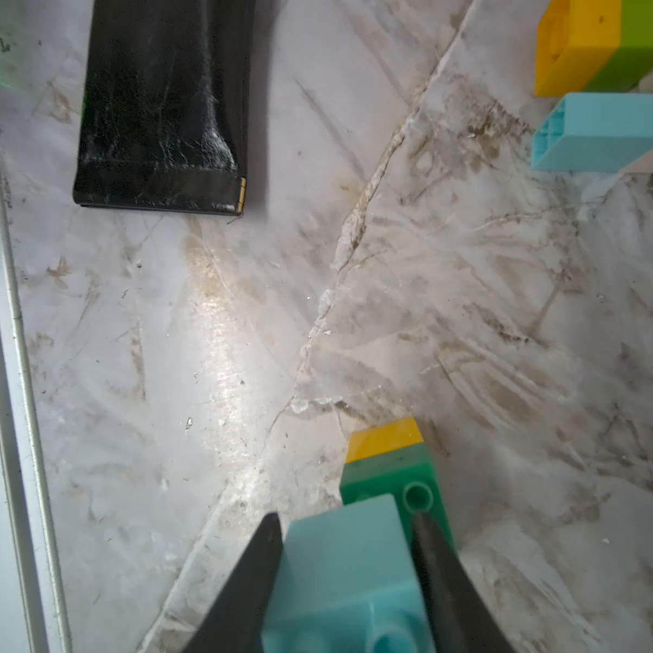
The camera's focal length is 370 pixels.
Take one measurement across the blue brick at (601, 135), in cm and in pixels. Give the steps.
Actual size ~ 3.3 cm
Endpoints: (601, 171), (602, 93)
Size in the image = sqrt((602 - 601)**2 + (171 - 93)**2) = 78 px
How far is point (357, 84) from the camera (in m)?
0.176
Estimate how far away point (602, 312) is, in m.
0.167
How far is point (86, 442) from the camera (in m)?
0.185
